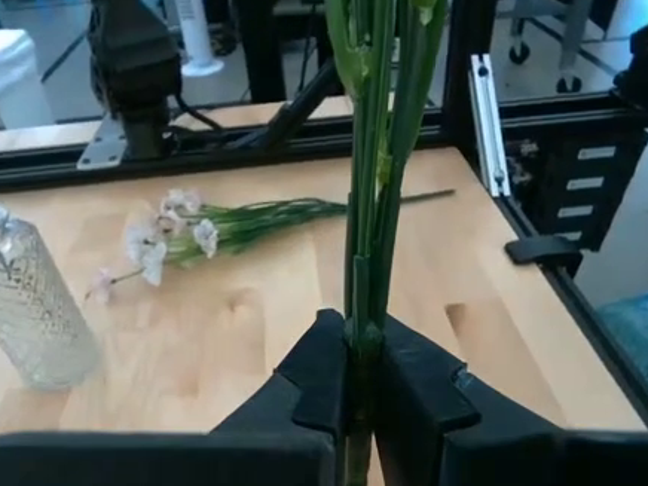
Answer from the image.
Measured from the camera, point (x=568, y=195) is sixty-three centimetres away.
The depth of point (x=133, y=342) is thirty-seven centimetres.
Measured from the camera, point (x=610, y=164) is sixty-one centimetres away.
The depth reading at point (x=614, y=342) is thirty-five centimetres.
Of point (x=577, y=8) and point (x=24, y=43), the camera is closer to point (x=24, y=43).
